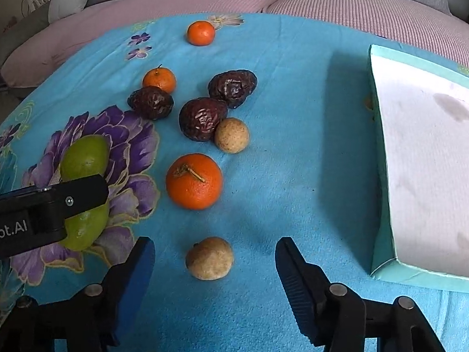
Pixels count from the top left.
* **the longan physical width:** 2.5 centimetres.
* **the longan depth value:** 11.7 centimetres.
